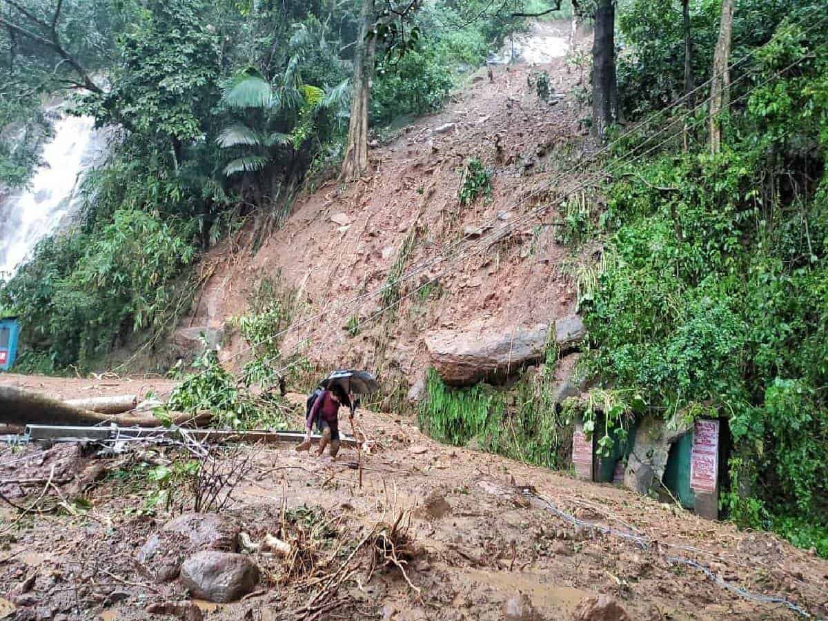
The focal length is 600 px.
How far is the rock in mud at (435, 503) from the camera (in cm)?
551.6
